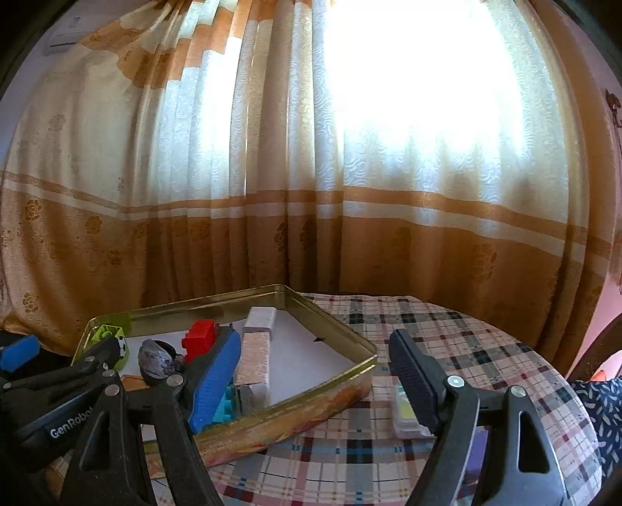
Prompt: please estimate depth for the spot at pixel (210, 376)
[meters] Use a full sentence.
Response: Measured from the camera, the spot at pixel (210, 376) is 0.078 m away.

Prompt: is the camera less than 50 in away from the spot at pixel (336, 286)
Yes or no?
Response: Yes

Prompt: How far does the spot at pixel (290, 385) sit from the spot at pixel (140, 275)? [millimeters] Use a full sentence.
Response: Taking depth into account, the spot at pixel (140, 275) and the spot at pixel (290, 385) are 1101 mm apart.

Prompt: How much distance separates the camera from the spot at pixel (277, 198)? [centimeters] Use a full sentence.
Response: The distance between the lens and the spot at pixel (277, 198) is 58.0 cm.

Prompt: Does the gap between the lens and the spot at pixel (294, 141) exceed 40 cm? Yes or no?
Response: Yes

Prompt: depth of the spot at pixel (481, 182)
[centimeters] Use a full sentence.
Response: Measured from the camera, the spot at pixel (481, 182) is 35.6 cm away.

